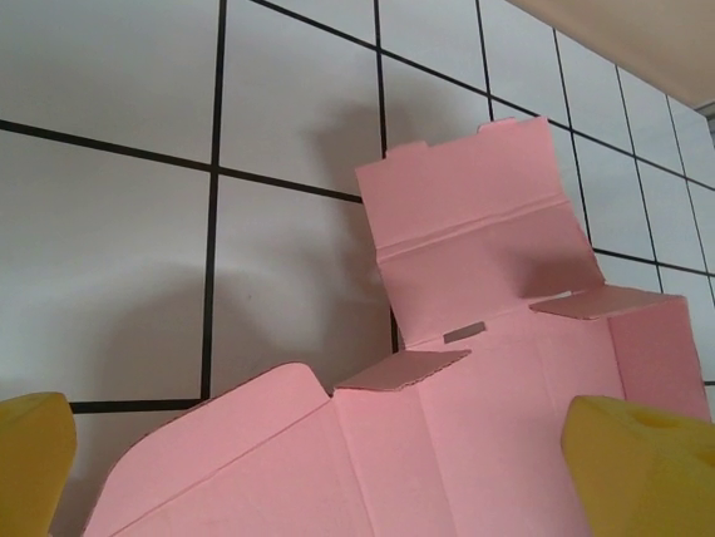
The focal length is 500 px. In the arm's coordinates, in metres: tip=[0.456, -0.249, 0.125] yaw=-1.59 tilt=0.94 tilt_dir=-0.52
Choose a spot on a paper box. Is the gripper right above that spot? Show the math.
Paper box: pixel (437, 442)
Spot straight below the gripper: (188, 413)
Gap right in the image ~ 0.122 m
Gap up in the image ~ -0.013 m
Image right, in the arm's axes = (cos(yaw), sin(yaw)) = (cos(-1.59), sin(-1.59)) = (-0.019, -1.000)
Image up, in the arm's axes = (-sin(yaw), cos(yaw)) = (1.000, -0.019)
Move = gap right * image right + gap up * image up = 0.122 * (-0.019, -1.000) + (-0.013) * (1.000, -0.019) = (-0.015, -0.122) m
Target = tip + move = (0.456, -0.249) + (-0.015, -0.122) = (0.441, -0.371) m
Length of the move = sqrt((-0.015)**2 + (-0.122)**2) = 0.123 m
Lined up (within 0.02 m)? 0.123 >= 0.02, so no
